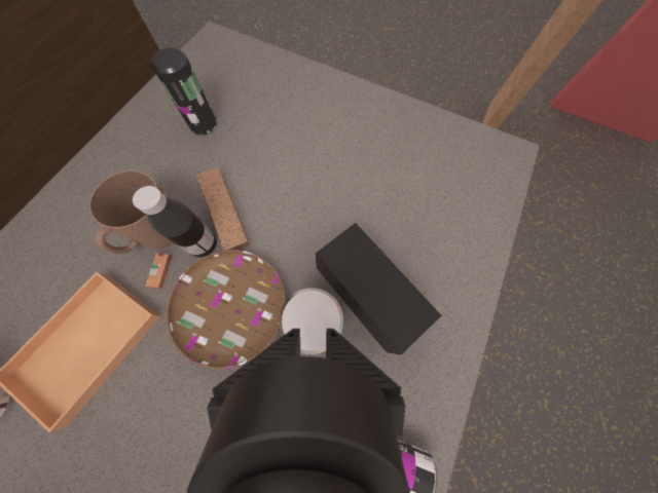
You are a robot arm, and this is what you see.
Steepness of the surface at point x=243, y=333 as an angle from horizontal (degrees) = 0
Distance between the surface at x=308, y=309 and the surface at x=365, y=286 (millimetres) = 84
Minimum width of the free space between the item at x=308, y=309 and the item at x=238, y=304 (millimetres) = 8
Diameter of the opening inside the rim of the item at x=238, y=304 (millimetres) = 166
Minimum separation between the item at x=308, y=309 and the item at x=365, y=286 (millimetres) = 22
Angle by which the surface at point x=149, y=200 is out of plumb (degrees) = 89
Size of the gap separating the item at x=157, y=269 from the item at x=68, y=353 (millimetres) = 22
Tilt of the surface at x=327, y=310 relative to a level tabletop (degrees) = 0
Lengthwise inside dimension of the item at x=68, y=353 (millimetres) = 165
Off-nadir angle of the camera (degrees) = 20
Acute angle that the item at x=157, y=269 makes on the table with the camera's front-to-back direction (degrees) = 1
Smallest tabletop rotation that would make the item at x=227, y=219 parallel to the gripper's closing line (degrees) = 65
